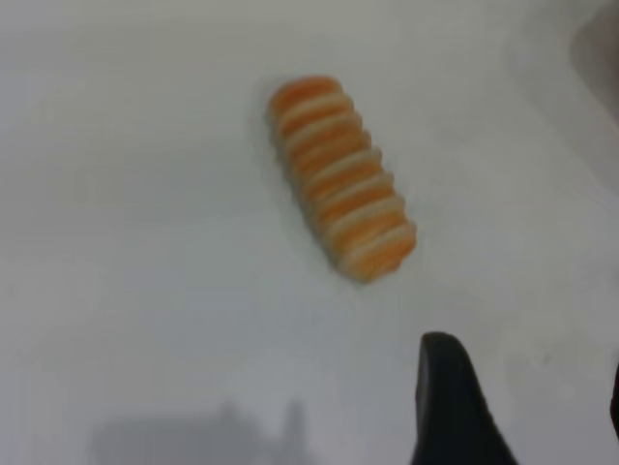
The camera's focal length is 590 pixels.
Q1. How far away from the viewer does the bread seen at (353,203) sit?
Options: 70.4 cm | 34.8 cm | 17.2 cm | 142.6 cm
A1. 34.8 cm

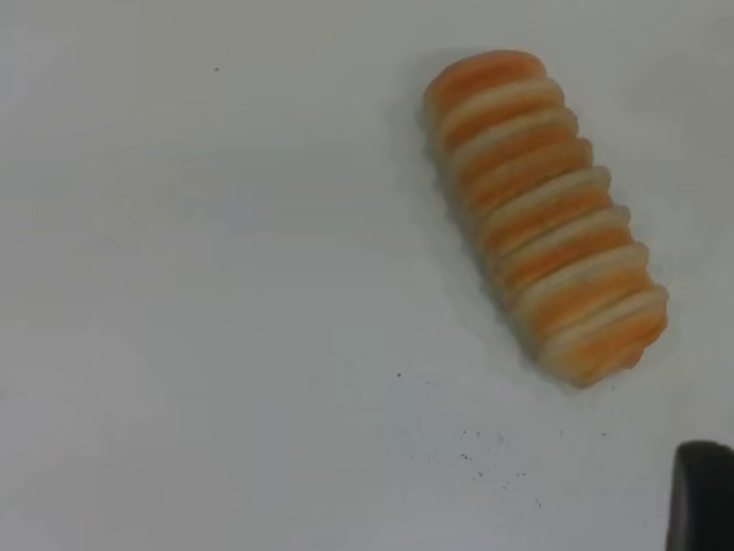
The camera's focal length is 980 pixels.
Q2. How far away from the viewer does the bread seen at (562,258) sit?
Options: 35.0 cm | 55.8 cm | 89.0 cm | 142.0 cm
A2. 35.0 cm

